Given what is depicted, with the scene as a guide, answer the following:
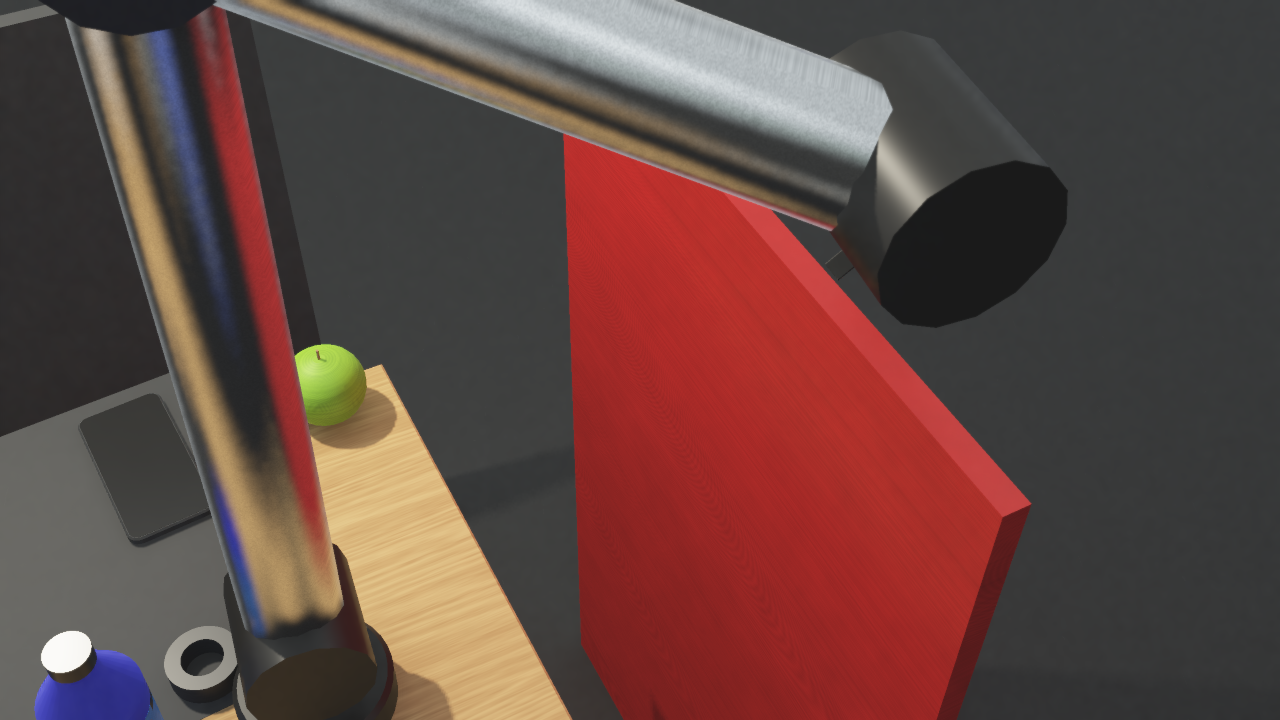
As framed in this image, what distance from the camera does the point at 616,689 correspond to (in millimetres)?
1728

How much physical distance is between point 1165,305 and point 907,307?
182.8 centimetres

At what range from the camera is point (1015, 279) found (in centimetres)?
60.8

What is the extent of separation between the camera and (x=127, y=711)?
905mm

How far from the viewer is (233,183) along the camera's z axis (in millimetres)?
673

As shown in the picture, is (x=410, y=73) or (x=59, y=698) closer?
(x=410, y=73)

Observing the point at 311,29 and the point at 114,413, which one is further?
the point at 114,413

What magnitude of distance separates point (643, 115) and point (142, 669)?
0.706m

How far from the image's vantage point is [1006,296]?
2.017ft

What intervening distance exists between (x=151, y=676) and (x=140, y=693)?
156 mm

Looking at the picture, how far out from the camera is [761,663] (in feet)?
3.994

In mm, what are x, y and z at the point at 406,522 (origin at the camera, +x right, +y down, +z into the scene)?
(-194, 135, 1167)

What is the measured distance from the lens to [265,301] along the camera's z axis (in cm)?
73.4

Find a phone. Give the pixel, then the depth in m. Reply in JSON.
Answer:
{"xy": [145, 467], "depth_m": 1.193}

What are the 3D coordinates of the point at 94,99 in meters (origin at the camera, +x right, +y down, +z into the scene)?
(-0.246, -0.117, 0.633)

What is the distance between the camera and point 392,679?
1029 millimetres

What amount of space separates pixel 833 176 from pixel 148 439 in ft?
2.697

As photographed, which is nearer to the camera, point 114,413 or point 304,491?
point 304,491
